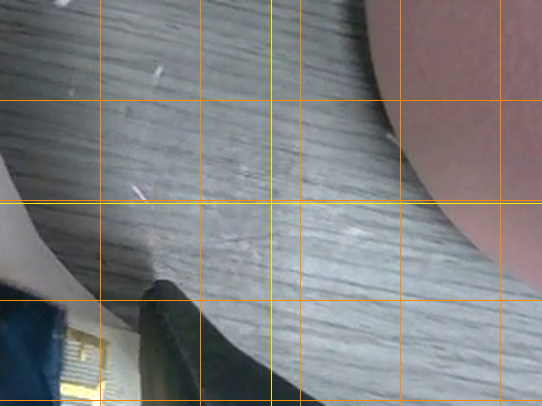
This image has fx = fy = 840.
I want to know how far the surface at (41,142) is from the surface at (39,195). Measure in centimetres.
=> Approx. 1 cm.
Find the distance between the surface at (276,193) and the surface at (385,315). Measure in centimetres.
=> Approx. 3 cm.
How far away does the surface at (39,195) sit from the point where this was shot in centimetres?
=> Approx. 14 cm.
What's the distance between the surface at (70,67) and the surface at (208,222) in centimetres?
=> Approx. 4 cm.
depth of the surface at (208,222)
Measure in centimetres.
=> Approx. 15 cm.
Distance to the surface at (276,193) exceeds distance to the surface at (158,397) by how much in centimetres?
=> Approx. 6 cm.
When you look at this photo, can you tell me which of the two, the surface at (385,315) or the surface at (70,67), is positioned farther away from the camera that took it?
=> The surface at (385,315).
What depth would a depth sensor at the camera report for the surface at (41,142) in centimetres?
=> Approx. 14 cm.
